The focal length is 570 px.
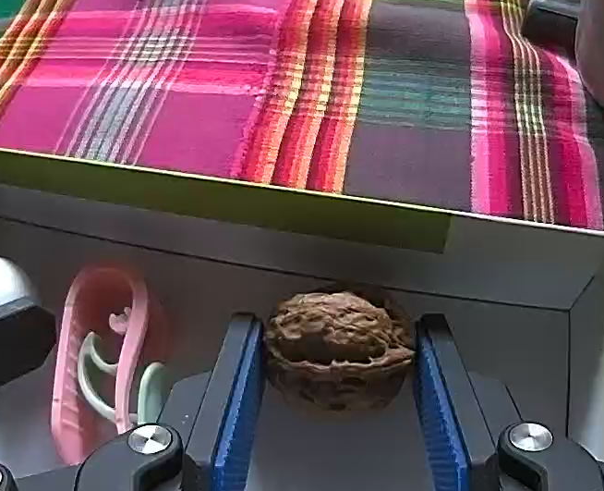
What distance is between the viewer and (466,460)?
77 millimetres

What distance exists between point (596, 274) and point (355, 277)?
0.186ft

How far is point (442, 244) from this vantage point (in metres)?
0.118

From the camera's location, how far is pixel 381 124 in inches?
6.76

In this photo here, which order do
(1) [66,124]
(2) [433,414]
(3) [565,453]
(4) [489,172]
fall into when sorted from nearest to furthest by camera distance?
(3) [565,453] < (2) [433,414] < (4) [489,172] < (1) [66,124]

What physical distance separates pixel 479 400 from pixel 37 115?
0.571 ft

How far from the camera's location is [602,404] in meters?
0.099

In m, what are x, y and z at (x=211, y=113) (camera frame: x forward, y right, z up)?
(0.179, -0.030, 0.042)

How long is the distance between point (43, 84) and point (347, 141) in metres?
0.119

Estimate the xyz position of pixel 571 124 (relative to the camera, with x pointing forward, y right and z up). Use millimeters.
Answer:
(166, 87, 38)

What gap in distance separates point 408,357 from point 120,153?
114 mm

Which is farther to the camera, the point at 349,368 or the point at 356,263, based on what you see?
the point at 356,263

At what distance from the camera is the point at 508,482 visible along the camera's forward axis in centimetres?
7.6

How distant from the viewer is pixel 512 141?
0.164m

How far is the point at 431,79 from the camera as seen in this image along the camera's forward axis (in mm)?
179

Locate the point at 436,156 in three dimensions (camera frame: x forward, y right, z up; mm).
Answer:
(164, 40, 26)

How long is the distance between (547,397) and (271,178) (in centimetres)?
9.6

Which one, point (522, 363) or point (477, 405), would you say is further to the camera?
point (522, 363)

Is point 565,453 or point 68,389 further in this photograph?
point 68,389

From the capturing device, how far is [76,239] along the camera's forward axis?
154mm

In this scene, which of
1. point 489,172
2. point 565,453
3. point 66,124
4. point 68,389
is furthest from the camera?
point 66,124

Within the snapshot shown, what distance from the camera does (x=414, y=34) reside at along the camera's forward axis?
0.188 meters

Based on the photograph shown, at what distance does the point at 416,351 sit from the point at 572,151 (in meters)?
0.089
